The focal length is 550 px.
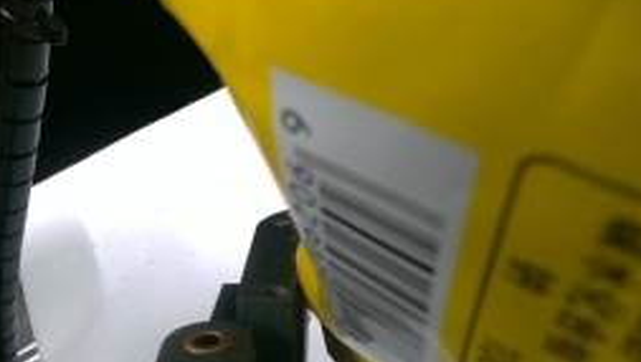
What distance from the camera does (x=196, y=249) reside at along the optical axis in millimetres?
289

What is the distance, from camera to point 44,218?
0.350 meters

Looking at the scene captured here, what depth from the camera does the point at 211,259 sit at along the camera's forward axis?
0.921 ft

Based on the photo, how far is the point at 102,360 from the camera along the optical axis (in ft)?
0.812

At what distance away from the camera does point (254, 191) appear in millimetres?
314

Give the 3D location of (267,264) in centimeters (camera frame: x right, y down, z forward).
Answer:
(-0.9, 1.5, 9.6)

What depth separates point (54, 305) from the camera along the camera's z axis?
28.5cm

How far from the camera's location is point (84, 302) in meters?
0.280

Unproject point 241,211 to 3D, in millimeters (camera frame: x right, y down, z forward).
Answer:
(-43, 17, 304)

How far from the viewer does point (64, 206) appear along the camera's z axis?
0.353 m

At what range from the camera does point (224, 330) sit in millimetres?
79
